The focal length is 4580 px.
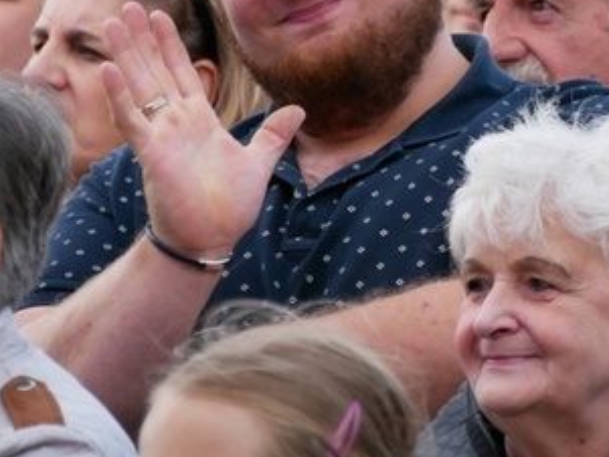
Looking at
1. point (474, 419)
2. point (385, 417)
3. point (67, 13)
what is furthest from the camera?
point (67, 13)

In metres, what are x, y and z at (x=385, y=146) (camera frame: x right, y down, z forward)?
(0.13, -0.14, 7.63)

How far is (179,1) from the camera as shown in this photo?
9.45 m

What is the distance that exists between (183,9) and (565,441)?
2.77 metres

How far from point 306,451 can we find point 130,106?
1.43 m

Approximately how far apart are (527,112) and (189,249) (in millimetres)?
717

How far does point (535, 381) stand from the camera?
676 centimetres

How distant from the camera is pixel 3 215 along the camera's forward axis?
691 cm

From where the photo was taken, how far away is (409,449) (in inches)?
239

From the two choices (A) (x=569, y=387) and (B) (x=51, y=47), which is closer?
(A) (x=569, y=387)

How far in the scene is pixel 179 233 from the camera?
6.98m

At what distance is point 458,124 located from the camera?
7.67m

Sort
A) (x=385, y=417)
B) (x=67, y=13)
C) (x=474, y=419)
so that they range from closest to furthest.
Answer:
(x=385, y=417) < (x=474, y=419) < (x=67, y=13)

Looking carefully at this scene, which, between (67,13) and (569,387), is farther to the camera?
(67,13)

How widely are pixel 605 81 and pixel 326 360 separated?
3.78m

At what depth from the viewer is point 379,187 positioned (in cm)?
743

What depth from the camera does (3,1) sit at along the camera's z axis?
11700mm

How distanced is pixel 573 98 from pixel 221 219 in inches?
35.1

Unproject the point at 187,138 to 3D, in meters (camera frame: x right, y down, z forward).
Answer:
(-0.18, -0.14, 7.07)

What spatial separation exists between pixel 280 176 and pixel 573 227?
99 centimetres

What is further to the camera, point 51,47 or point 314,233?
point 51,47

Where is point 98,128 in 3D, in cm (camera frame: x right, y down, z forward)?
(-45, -22, 995)

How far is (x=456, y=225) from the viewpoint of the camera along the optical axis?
22.8 feet
